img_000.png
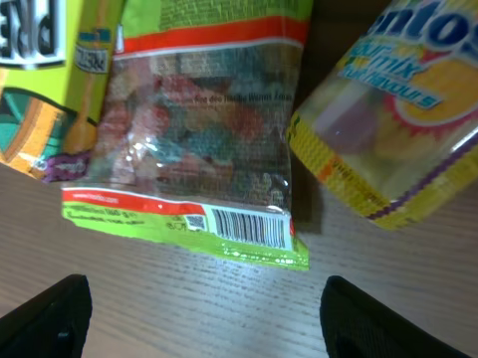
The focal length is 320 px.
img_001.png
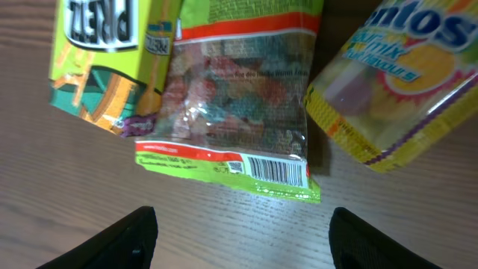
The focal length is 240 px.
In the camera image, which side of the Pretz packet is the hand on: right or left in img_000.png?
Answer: right
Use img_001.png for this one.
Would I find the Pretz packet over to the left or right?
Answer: left
